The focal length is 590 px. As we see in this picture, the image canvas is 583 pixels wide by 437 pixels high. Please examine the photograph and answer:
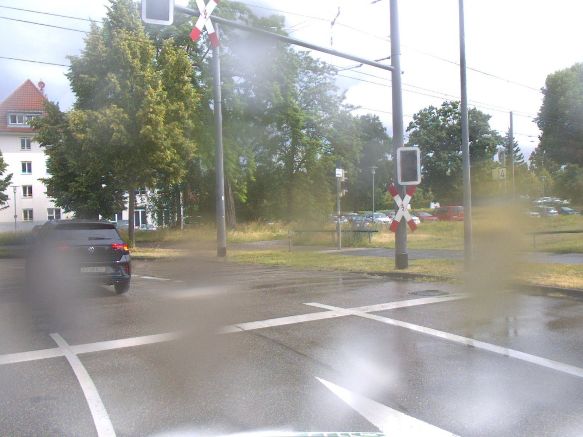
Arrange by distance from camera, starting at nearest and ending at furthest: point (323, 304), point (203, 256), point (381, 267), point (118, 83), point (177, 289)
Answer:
point (323, 304) → point (177, 289) → point (381, 267) → point (203, 256) → point (118, 83)

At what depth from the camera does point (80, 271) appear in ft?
36.0

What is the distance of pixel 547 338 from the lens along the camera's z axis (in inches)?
274

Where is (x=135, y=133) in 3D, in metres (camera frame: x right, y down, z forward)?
(-7.37, -3.82, 28.02)

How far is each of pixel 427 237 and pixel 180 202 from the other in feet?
66.4

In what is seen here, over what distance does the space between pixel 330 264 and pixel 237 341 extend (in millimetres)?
10943

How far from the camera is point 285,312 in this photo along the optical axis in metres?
9.44

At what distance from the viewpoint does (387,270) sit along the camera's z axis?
15615 millimetres

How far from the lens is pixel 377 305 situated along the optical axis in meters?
10.1

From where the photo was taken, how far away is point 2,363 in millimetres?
6491

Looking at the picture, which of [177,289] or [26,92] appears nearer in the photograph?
[177,289]

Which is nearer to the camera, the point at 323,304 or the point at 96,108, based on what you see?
the point at 323,304

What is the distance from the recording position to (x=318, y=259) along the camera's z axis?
2098 centimetres

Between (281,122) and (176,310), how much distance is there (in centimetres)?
3284

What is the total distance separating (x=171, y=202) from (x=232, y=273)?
31.6 meters

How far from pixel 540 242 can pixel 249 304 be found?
19688mm

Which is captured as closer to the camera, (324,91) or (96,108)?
(96,108)

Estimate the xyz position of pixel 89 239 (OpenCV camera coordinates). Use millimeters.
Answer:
(-3900, 391, 11509)

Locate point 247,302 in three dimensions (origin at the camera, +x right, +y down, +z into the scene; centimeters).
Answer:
(-81, 148, 1101)

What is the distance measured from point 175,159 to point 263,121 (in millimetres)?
17826

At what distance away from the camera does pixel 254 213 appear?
1821 inches

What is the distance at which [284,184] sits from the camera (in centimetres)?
4130

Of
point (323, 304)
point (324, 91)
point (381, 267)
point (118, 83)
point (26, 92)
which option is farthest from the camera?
point (26, 92)
